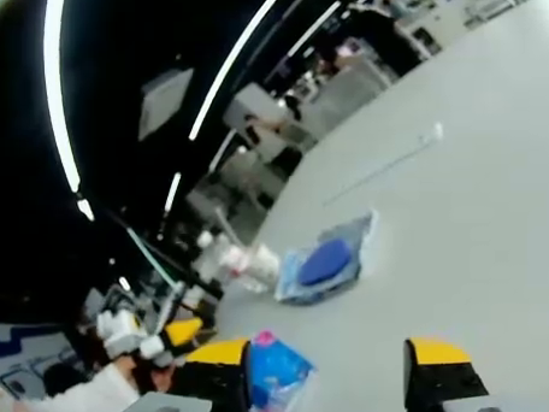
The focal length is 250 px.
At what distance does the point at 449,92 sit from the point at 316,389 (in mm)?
575

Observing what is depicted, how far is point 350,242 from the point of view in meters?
0.343

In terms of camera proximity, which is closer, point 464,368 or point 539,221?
point 464,368

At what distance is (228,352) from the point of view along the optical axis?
0.090m

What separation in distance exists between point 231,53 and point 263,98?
99.3cm

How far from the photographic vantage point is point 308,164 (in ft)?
3.401

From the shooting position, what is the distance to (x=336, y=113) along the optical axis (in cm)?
113.0

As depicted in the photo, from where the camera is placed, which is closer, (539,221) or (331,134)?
(539,221)

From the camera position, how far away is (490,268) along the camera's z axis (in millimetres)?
148

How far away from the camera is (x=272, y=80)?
12.136 ft

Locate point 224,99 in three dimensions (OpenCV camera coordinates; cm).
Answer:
(-98.1, -196.7, 440.7)

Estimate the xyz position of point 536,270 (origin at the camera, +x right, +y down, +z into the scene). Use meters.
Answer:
(0.187, 0.043, 0.106)

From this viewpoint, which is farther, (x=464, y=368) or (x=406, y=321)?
(x=406, y=321)

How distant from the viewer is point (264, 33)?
3.735 meters

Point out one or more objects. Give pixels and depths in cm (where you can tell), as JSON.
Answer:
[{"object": "packet", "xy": [275, 384]}, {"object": "bag", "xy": [326, 264], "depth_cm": 36.2}]

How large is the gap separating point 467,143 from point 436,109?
0.614ft

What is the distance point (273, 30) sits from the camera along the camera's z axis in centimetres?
371.4

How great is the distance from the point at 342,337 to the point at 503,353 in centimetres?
17.8
